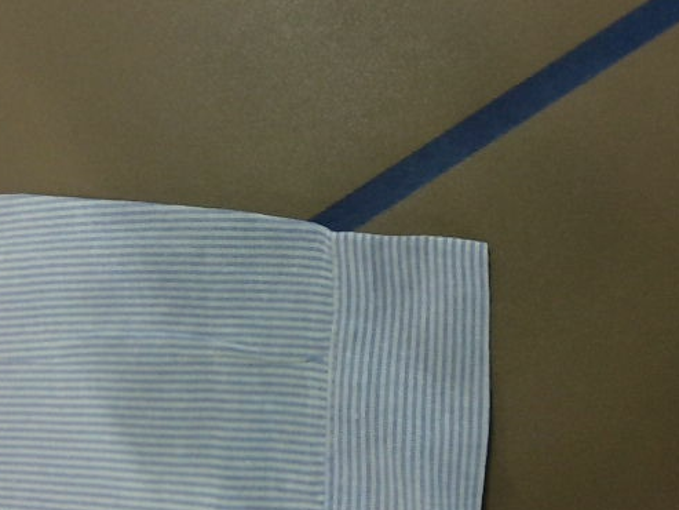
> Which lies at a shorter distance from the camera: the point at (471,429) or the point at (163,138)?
The point at (471,429)
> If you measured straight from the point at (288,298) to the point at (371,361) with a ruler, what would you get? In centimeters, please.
~3 cm
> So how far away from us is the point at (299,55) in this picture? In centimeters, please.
~20 cm
